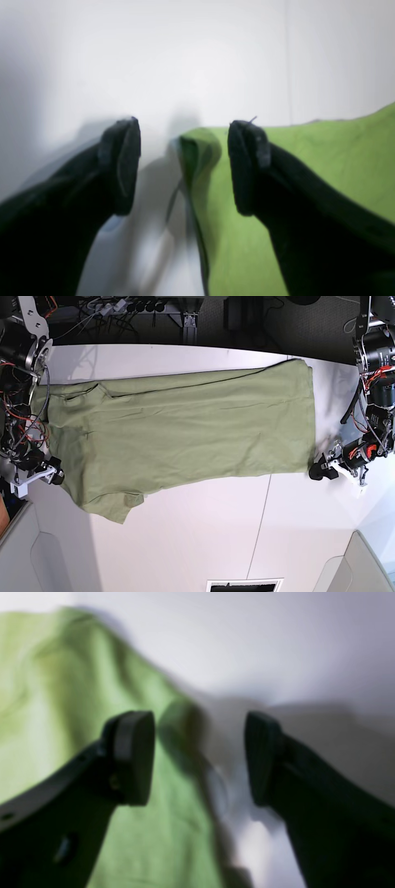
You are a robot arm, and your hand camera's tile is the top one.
Question: The t-shirt seen at (x=330, y=164) is how far from the spot at (x=155, y=168)?
Answer: roughly 163mm

Question: The spot at (x=243, y=32) is how far from the spot at (x=126, y=39)?
Answer: roughly 90mm

Question: The spot at (x=327, y=26) is how far from the spot at (x=126, y=64)?
Answer: roughly 207mm

